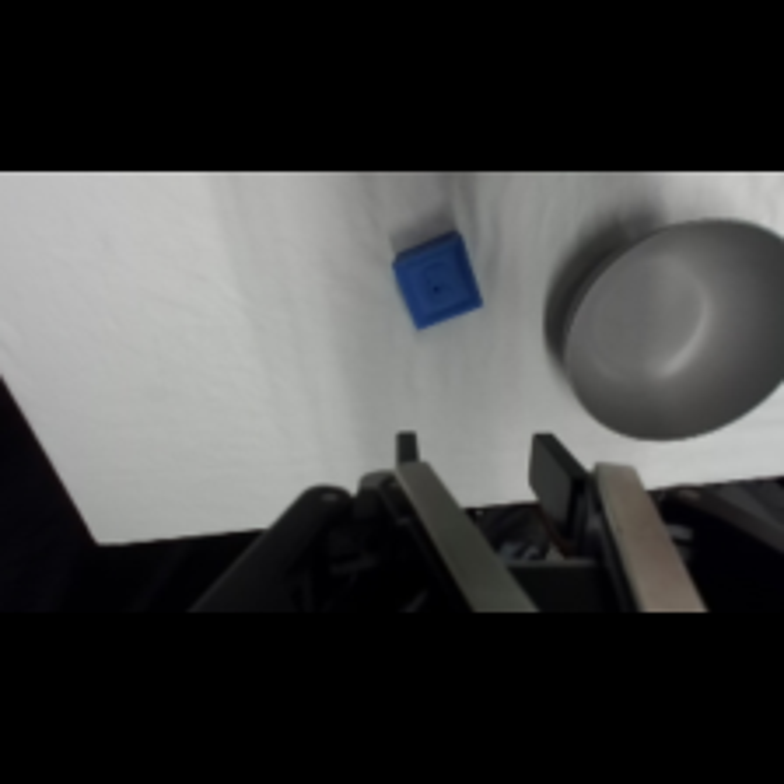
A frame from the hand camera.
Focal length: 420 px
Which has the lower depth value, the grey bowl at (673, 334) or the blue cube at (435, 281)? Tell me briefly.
The blue cube is in front.
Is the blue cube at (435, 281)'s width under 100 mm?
yes
